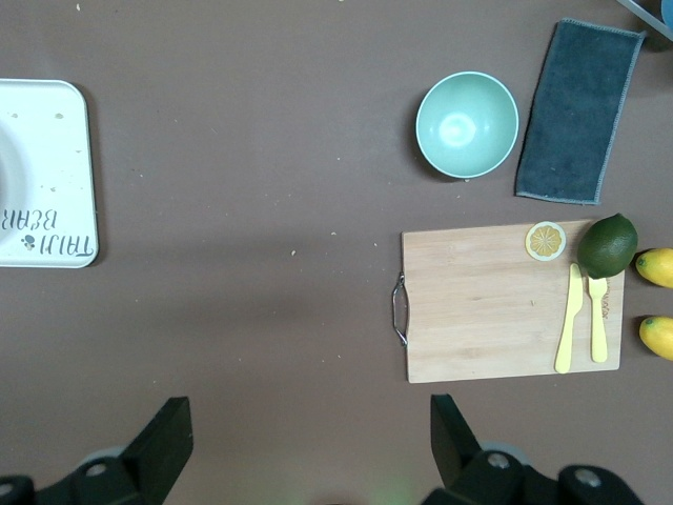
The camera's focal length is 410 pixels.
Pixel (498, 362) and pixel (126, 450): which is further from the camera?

Pixel (498, 362) is further away.

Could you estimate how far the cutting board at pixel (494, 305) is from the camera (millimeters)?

Looks like 609 millimeters.

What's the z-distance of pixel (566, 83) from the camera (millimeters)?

The depth is 556 millimeters.

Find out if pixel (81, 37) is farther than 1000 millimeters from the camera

No

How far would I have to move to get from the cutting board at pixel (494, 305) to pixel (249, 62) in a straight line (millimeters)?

Best guess: 497 millimeters.

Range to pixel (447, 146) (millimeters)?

The depth is 564 millimeters.

